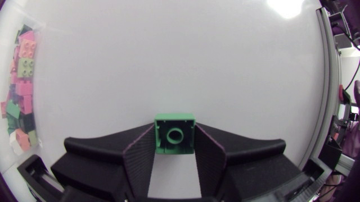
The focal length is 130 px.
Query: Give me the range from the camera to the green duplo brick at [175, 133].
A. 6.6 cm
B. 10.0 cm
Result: B.
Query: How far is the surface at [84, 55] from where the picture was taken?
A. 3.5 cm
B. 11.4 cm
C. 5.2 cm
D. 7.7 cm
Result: B.
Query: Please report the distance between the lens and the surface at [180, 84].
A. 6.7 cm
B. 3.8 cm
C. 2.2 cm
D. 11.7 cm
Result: D.
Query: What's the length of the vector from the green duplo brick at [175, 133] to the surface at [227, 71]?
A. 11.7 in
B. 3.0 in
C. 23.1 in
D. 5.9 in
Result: B.
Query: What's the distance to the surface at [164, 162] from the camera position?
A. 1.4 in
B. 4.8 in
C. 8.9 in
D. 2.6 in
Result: B.
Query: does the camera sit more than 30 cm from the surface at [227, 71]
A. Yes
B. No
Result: B.
